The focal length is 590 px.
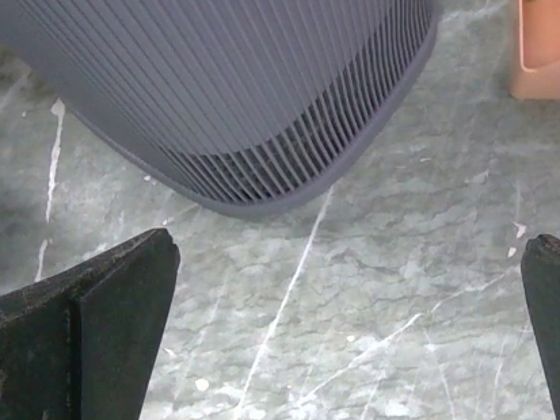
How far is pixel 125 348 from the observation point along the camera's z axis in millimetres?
127

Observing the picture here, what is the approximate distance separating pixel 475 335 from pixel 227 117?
0.682 ft

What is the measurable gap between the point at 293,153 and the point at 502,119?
157 mm

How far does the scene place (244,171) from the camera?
0.340 metres

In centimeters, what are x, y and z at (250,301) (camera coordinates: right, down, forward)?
(-1.8, 5.9, 39.6)

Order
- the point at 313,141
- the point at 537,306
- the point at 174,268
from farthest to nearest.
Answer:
1. the point at 313,141
2. the point at 174,268
3. the point at 537,306

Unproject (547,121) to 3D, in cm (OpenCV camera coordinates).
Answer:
(18.5, -6.1, 38.3)

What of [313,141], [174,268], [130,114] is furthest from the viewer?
[313,141]

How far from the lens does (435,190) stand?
1.272ft

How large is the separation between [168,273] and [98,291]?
1.49 inches

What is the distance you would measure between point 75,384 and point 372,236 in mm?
298

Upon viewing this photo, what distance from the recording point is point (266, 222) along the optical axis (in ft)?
1.330

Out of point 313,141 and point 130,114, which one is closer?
point 130,114

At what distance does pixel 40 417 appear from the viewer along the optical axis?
97 millimetres

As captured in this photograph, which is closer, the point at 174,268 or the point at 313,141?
the point at 174,268

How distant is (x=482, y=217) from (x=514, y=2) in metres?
0.157

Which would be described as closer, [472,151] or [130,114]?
[130,114]

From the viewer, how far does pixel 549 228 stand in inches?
14.45

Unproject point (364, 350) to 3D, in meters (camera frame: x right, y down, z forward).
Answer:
(0.054, 0.089, 0.374)

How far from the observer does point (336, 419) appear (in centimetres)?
36.8

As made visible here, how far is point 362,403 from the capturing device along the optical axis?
0.367 metres

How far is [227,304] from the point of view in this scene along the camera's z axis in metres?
0.399

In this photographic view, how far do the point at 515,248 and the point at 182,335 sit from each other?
8.82 inches
